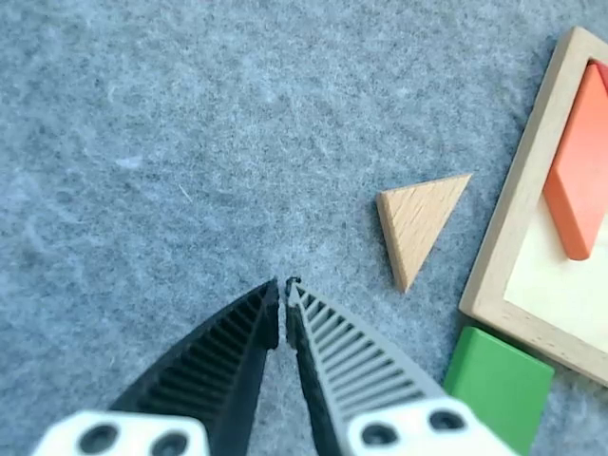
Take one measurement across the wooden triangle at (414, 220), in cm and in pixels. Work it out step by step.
Real size ≈ 2.4 cm
Edges: (376, 199), (438, 234)
Size in pixels = √((438 - 376)² + (234 - 199)²) = 71 px
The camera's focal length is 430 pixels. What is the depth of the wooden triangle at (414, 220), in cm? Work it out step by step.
Depth = focal length · real size / size in pixels = 430 · 2.4 / 71 = 14.5 cm
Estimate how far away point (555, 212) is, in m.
0.159
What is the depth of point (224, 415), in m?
0.079
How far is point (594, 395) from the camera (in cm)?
15.8
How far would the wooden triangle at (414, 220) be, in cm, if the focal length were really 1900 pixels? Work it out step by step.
Depth = focal length · real size / size in pixels = 1900 · 2.4 / 71 = 64.2 cm
